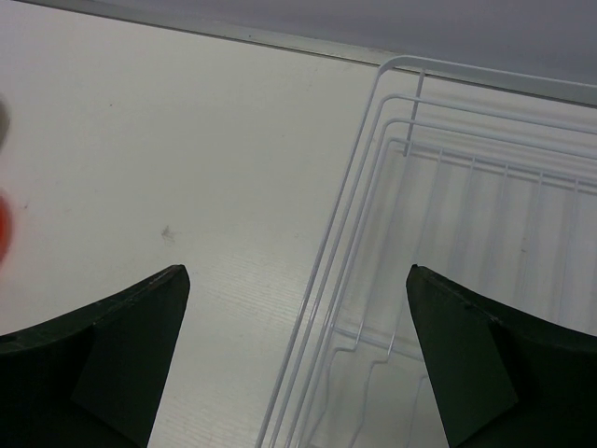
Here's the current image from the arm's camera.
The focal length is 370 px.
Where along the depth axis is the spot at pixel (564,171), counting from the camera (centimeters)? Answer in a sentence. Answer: Seen from the camera, the spot at pixel (564,171) lies at a depth of 34.7 cm.
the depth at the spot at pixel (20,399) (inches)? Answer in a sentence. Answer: The distance from the camera to the spot at pixel (20,399) is 2.4 in.
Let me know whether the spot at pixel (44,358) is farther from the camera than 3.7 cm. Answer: Yes
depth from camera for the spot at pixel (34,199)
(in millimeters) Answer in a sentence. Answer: The camera is separated from the spot at pixel (34,199) by 437 mm.
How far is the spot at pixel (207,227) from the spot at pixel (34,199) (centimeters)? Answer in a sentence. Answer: The straight-line distance between the spot at pixel (207,227) and the spot at pixel (34,199) is 22.9 cm.
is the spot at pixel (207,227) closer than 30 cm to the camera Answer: No
